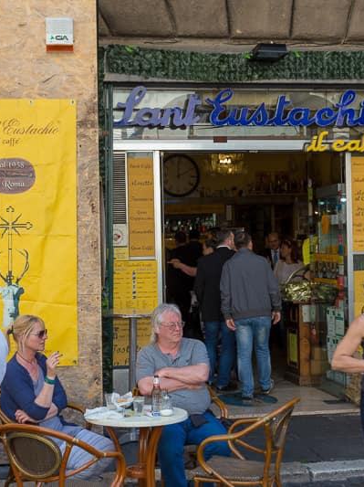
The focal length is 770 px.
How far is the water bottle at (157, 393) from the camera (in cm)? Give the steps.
Opposite edges: (156, 375), (156, 415)
Actual size ≈ 24.3 cm
Size in the image = 415 − 375 = 40 px
Distance from the camera = focal length × actual size / size in the image = 770 × 24.3 / 40 = 467.8 cm
